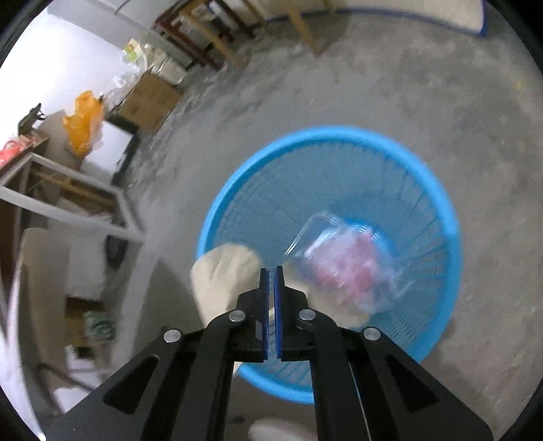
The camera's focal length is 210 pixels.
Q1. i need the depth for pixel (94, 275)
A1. About 91 cm.

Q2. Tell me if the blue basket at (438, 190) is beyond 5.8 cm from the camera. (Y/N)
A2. Y.

